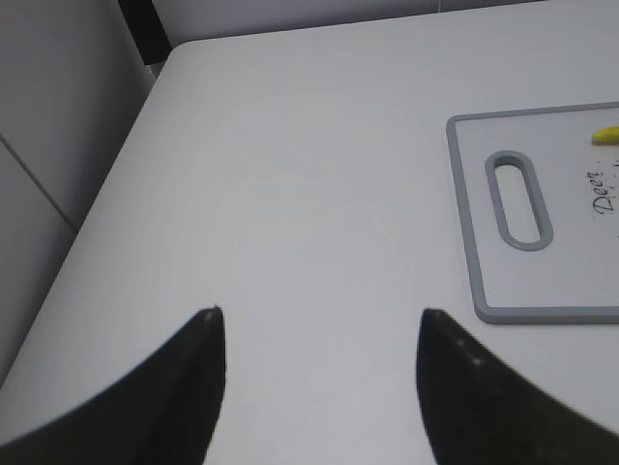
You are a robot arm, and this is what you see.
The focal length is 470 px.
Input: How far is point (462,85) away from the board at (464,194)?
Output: About 16.4 cm
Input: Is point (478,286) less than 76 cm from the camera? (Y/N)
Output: Y
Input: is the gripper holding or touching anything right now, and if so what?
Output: no, nothing
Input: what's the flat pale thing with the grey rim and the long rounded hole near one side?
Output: a cutting board
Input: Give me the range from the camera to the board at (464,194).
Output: About 42.8 cm
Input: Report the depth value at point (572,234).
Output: About 38.2 cm
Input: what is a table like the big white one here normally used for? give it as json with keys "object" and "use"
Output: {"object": "table", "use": "putting things on or working at"}
